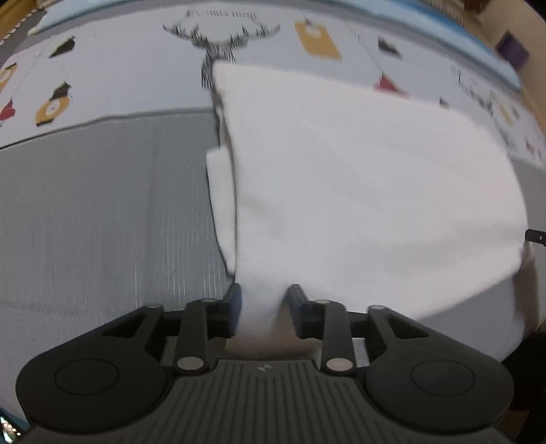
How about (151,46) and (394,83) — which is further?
(394,83)

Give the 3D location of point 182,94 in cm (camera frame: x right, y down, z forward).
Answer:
(-9.5, -15.1, 24.7)

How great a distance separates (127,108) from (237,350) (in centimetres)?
26.7

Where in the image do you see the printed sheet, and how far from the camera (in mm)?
[119,68], 249 mm

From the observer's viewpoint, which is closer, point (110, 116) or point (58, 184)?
point (58, 184)

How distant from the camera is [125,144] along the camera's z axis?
0.712ft

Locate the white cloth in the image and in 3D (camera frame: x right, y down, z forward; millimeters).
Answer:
[358,191], at (83, -33, 217)

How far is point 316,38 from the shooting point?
1.084 ft

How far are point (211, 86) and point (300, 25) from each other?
0.245 meters

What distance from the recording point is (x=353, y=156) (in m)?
0.230

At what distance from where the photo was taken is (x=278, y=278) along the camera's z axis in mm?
172

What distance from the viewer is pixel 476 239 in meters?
0.233

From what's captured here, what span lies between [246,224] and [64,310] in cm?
17.9

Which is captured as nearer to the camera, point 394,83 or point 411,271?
point 411,271

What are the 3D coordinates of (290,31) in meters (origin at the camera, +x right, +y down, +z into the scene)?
(0.039, -0.323, 0.325)

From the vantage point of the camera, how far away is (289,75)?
26.9 centimetres

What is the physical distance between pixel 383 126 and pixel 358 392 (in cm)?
29.4

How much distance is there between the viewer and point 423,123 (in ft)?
0.944

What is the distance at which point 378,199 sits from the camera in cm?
22.0
